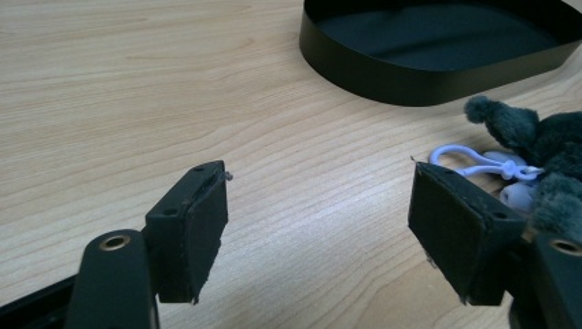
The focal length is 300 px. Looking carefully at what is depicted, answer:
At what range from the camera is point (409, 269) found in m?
0.14

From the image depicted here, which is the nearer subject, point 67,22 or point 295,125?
point 295,125

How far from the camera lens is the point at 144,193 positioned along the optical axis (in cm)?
14.6

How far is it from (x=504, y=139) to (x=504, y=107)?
0.02 meters

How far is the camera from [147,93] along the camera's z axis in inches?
7.56

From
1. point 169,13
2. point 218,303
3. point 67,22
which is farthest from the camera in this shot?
point 169,13

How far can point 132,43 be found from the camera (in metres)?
0.23

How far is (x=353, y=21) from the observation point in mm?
290

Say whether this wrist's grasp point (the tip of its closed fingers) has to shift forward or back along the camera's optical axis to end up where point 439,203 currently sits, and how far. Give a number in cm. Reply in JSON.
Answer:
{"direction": "back", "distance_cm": 3.0}

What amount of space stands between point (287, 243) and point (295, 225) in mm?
10

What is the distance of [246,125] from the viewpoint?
0.605 ft

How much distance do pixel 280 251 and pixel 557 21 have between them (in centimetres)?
38.6

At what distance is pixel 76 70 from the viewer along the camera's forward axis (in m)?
0.20

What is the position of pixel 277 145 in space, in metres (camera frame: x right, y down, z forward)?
(-0.008, -0.011, 0.176)

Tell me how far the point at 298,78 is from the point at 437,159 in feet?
0.36

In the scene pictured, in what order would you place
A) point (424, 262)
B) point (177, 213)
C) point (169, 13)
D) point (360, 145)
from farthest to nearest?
1. point (169, 13)
2. point (360, 145)
3. point (424, 262)
4. point (177, 213)

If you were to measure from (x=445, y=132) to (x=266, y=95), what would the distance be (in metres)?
0.12

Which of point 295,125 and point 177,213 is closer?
point 177,213

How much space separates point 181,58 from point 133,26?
0.06 m

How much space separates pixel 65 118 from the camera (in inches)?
6.68

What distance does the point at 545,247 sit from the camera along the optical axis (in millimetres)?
61

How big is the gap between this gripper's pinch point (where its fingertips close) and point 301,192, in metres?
0.04

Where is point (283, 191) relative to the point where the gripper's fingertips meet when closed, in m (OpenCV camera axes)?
(-0.014, 0.006, 0.043)

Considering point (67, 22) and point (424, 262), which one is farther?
point (67, 22)

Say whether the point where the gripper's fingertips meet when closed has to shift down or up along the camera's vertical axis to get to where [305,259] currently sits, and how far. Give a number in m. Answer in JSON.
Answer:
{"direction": "down", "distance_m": 0.035}

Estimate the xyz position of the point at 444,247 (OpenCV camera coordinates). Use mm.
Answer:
(42, 22, 81)

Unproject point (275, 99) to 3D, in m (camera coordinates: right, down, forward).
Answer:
(-0.011, -0.045, 0.204)
